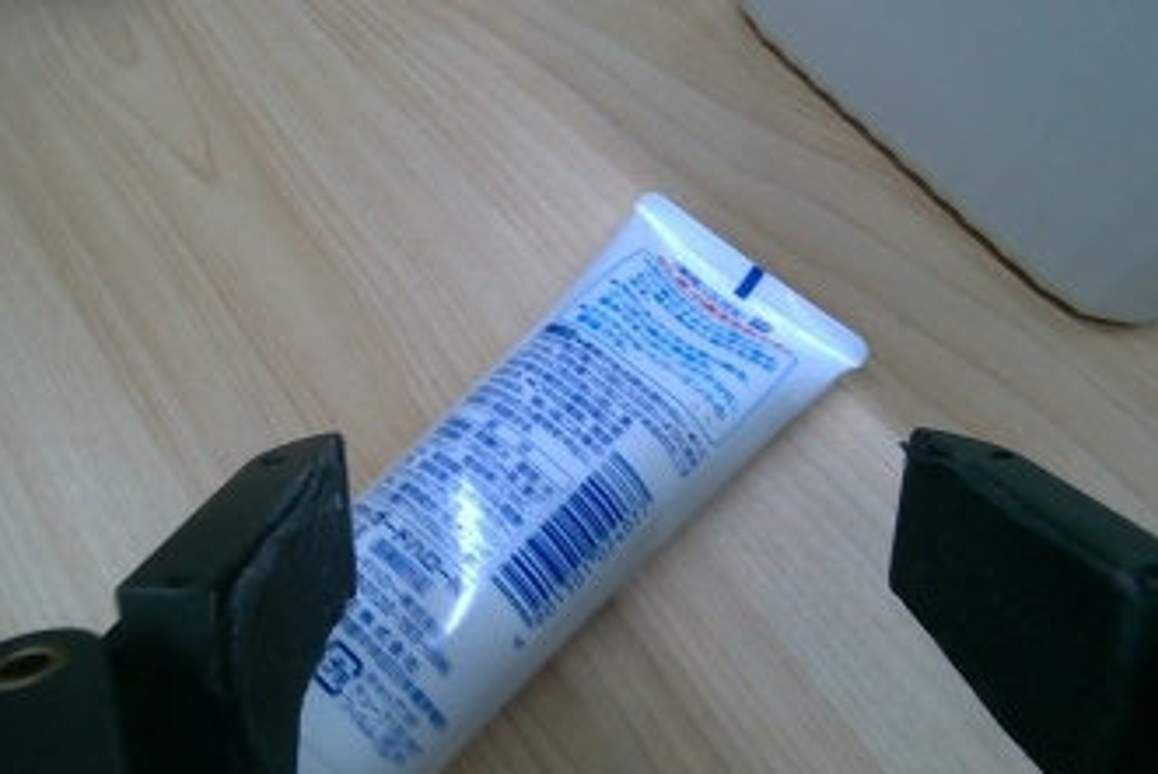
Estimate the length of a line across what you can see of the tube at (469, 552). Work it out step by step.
Real span ~ 4.1 cm
Edge pixels: (387, 474), (564, 643)
Span in pixels = sqrt((564 - 387)**2 + (643 - 474)**2) = 245 px
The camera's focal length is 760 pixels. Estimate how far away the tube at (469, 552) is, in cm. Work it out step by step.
Depth = focal length * real span / span in pixels = 760 * 4.1 / 245 = 12.7 cm
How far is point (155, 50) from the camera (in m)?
0.207
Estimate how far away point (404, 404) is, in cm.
16.5
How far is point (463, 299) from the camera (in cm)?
17.7
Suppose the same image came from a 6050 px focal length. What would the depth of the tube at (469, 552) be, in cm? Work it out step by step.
Depth = focal length * real span / span in pixels = 6050 * 4.1 / 245 = 101.2 cm
